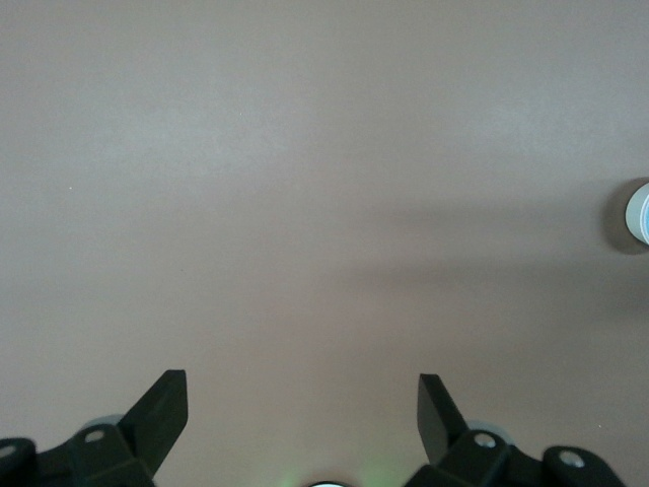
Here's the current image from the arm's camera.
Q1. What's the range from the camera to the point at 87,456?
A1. 10.0 centimeters

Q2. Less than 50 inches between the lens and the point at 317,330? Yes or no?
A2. yes

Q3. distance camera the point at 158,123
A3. 57.6 centimeters

